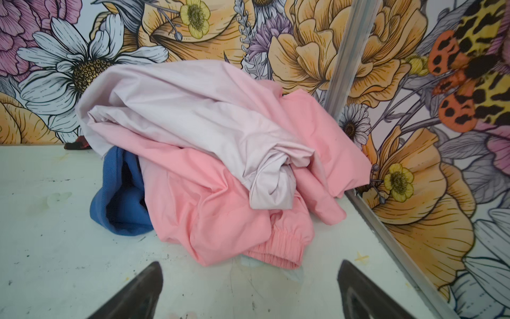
Prompt: The blue fabric near (119, 212) gets reached by a sideways scan starting at the image centre if the scan goes which way, left or right?
Response: Left.

Prompt: Which border of the image, left or right, is farther from the cloth near (169, 101)?
Response: Right.

